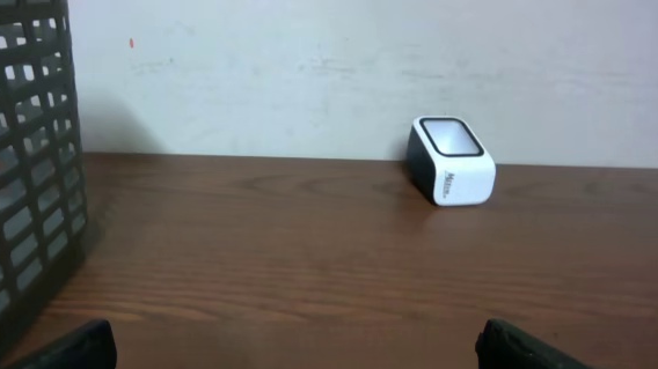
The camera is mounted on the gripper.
Please report the left/right offset of the basket at x=4, y=209 from the gripper. [mm] -> Left by 189 millimeters
What forward distance along the gripper's axis separates the fingertips from the basket at x=4, y=209 (mm)? -> 147 millimeters
